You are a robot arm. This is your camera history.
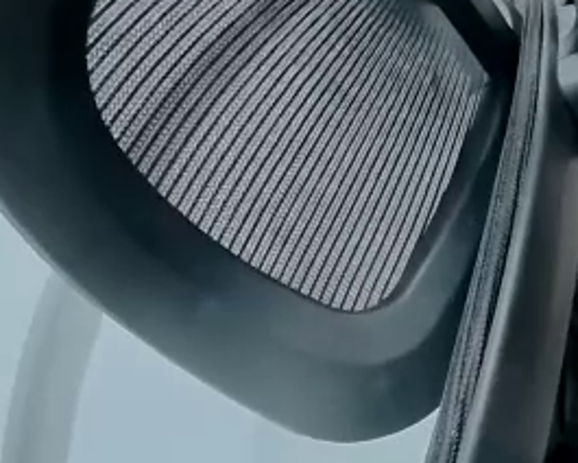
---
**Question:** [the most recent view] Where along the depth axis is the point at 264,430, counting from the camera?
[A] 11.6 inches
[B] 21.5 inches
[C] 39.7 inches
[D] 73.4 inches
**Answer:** C

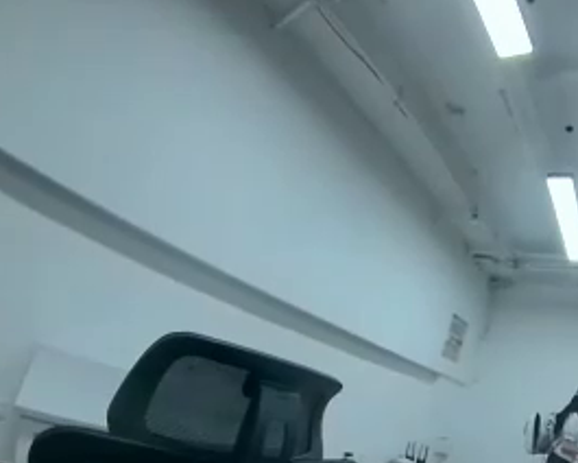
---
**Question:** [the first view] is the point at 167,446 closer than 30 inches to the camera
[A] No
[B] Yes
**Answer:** A

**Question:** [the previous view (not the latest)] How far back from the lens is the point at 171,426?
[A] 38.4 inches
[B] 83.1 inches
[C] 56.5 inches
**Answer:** A

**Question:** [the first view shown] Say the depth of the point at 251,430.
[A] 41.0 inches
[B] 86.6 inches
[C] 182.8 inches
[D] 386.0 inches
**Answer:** A

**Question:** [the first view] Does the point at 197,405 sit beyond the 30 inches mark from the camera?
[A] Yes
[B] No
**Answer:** A

